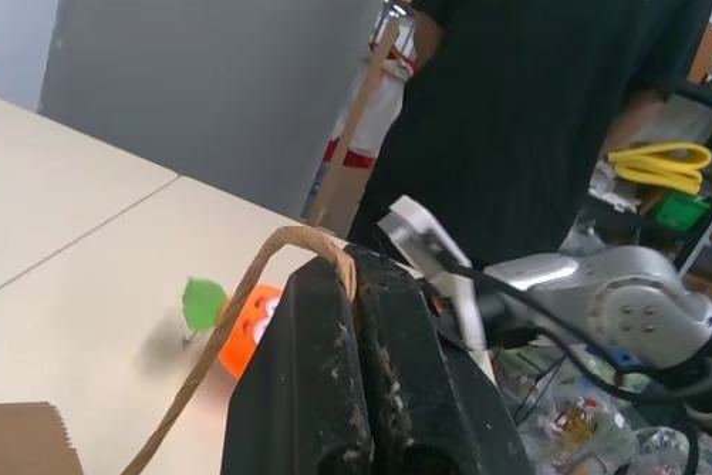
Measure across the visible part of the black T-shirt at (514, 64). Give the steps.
Actual span ≈ 40.5 cm
Edges: (417, 24), (647, 119)
Apparent span = √((647 - 417)² + (119 - 24)²) = 249 px
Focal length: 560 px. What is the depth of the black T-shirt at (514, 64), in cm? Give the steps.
Distance = focal length · actual span / apparent span = 560 · 40.5 / 249 = 91.1 cm
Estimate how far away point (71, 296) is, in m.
0.40
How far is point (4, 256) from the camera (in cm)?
40.8
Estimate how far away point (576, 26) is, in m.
0.85
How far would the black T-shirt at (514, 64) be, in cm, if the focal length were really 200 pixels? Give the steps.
Distance = focal length · actual span / apparent span = 200 · 40.5 / 249 = 32.5 cm
